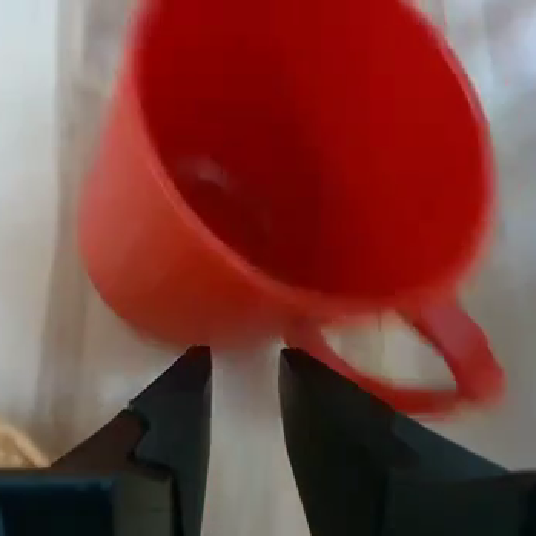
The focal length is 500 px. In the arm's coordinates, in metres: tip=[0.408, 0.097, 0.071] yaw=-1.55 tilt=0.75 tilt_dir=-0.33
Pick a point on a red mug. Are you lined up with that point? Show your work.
Red mug: at (166, 300)
Going straight down, the gripper lands at: (175, 399)
Error right in the image ≈ -0.016 m
Error up in the image ≈ 0.017 m
Image right, in the arm's axes = (cos(yaw), sin(yaw)) = (cos(-1.55), sin(-1.55)) = (0.021, -1.000)
Image up, in the arm's axes = (-sin(yaw), cos(yaw)) = (1.000, 0.021)
Move = error right · image right + error up · image up = -0.016 · (0.021, -1.000) + 0.017 · (1.000, 0.021) = (0.017, 0.016) m
Goal = tip + move = (0.408, 0.097) + (0.017, 0.016) = (0.425, 0.113) m
Distance to move = √(0.017² + 0.016²) = 0.023 m
Lined up (within 0.02 m)? 0.023 ≥ 0.02, so no
